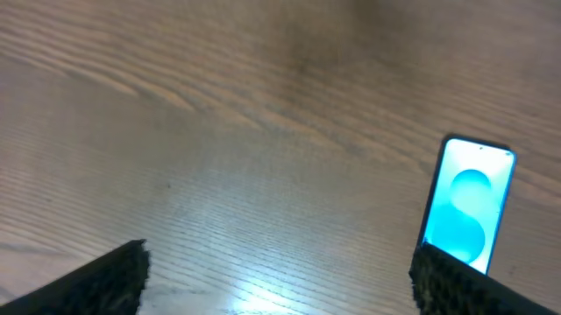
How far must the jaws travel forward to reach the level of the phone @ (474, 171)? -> 18.4 cm
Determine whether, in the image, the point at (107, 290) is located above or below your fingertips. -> below
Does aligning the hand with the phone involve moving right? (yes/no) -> yes
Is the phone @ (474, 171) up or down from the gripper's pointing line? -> down
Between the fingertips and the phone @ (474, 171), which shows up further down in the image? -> the fingertips
